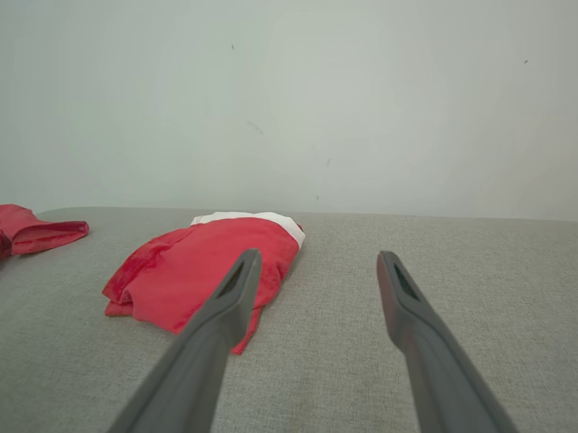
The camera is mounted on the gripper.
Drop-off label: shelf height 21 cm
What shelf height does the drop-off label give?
The label gives a shelf height of 21 cm.
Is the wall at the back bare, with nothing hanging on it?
Yes, the wall at the back has nothing hanging on it.
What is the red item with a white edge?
A crumpled piece of fabric
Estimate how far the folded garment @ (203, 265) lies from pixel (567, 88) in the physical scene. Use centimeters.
My estimate is 69.2 centimeters.
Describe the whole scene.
A crumpled red cloth item with a white edge lies on a flat grey surface, and part of another red cloth item shows at the left edge. Two dark gripper fingers reach in from the bottom, and a plain pale wall stands behind.
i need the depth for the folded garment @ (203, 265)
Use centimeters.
It's roughly 28.5 centimeters from the lens.
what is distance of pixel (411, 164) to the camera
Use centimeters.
Somewhere near 63.1 centimeters.
